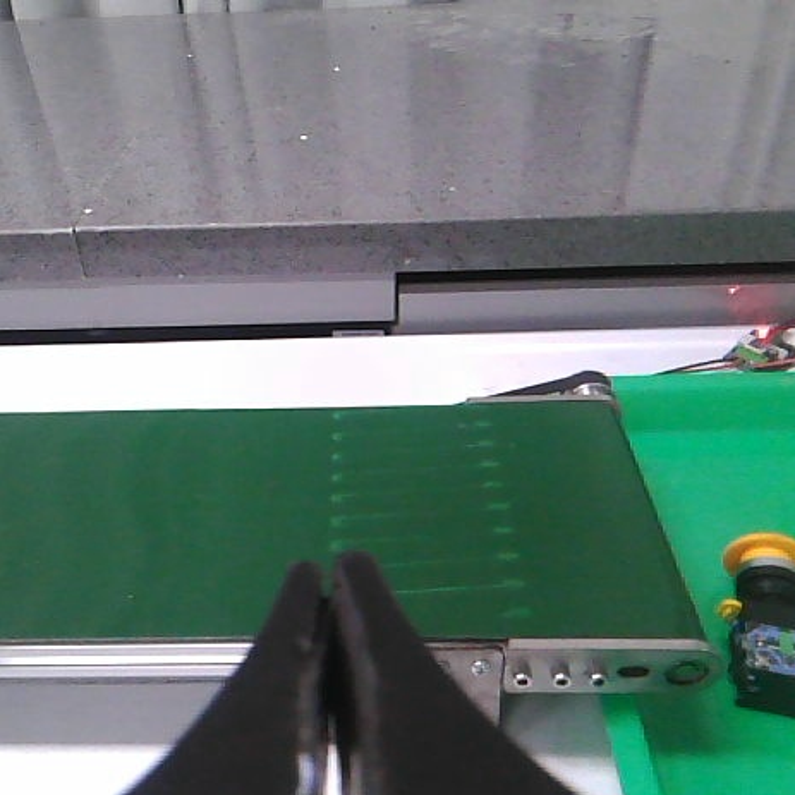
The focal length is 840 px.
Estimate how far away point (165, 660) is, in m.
0.342
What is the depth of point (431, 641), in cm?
33.0
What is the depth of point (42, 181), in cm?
65.2
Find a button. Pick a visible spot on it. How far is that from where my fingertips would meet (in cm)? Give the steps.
Where the fingertips would meet: pixel (339, 622), depth ≈ 11.7 cm
Button: pixel (775, 622), depth ≈ 36.7 cm
Ahead = object depth − fingertip depth = 36.7 − 11.7 = 25.0 cm
Right of the fingertips ≈ 19.0 cm
Down from the fingertips ≈ 6.7 cm
Straight-line distance = √(ahead² + right² + down²) = √(25.0² + 19.0² + 6.7²) = 32.1 cm
